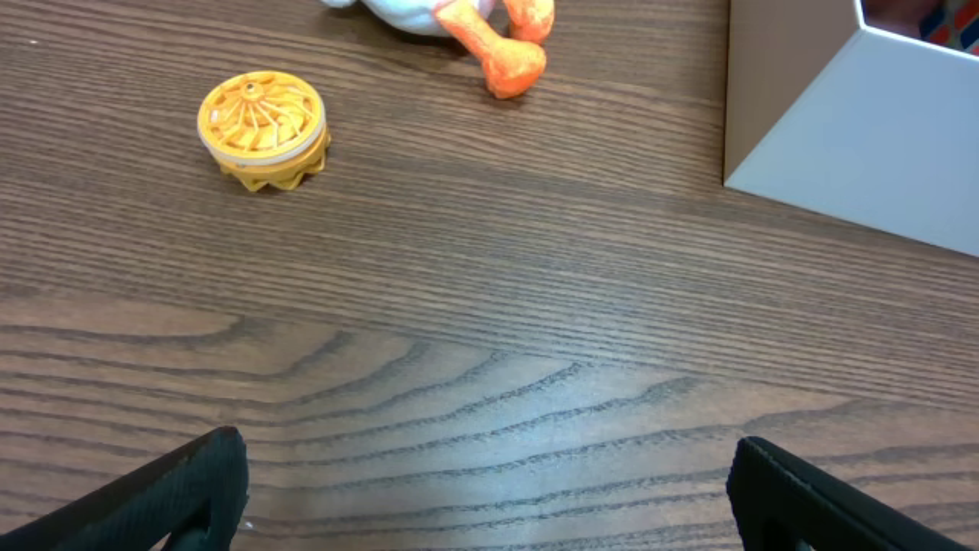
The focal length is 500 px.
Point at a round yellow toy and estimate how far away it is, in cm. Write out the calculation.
Location: (263, 130)
Opposite edges: (234, 77), (300, 180)
Span in the image = sqrt((300 - 234)^2 + (180 - 77)^2) = 122 px
Real span ≈ 5.0 cm
Depth = focal length * real span / span in the image = 500 * 5.0 / 122 = 20.5 cm
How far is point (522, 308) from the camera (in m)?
0.208
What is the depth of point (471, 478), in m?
0.177
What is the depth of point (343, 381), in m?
0.186
